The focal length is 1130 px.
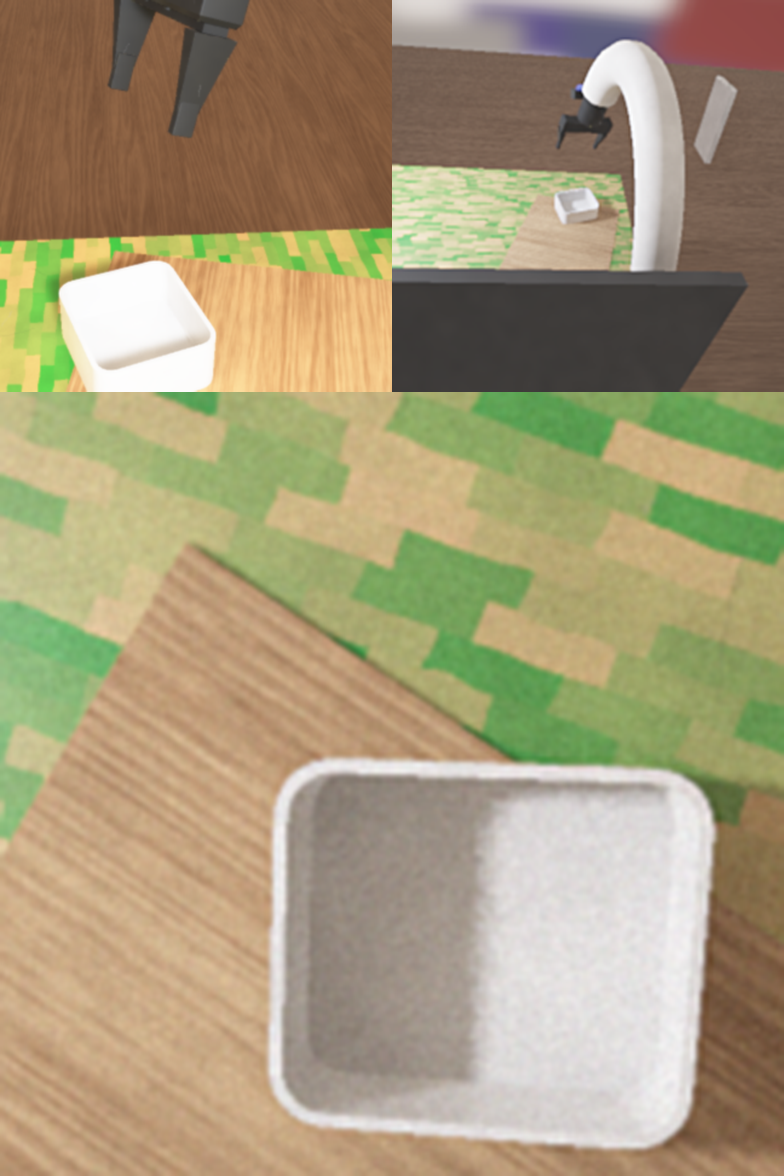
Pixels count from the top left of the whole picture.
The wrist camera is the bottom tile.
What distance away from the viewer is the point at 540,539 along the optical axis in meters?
0.339

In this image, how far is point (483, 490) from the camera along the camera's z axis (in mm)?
340

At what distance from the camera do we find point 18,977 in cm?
35.4

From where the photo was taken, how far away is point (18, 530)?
1.160ft

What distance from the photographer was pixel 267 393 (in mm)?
345
